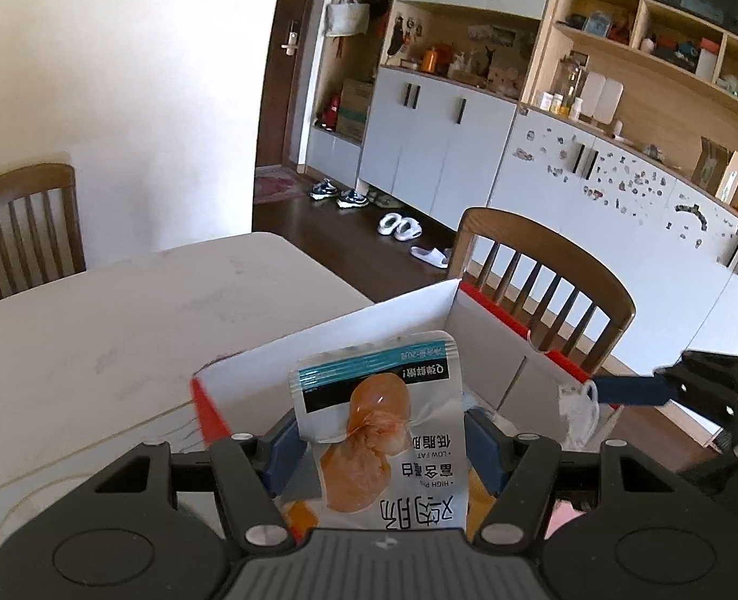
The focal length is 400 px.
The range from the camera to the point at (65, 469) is twenty-five centimetres.
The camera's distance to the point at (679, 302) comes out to one hundred thirty-five centimetres.
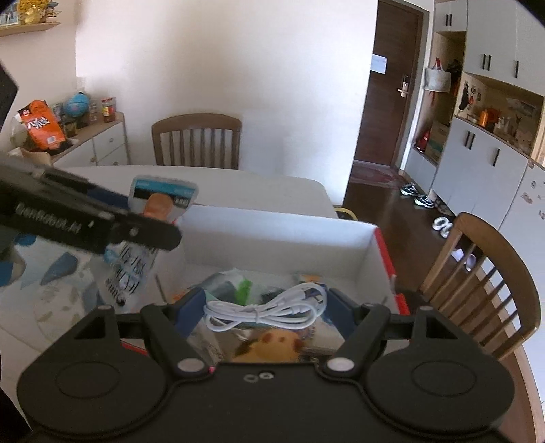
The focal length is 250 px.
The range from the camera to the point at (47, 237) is eight centimetres.
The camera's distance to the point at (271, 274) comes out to thirty-eight centimetres.
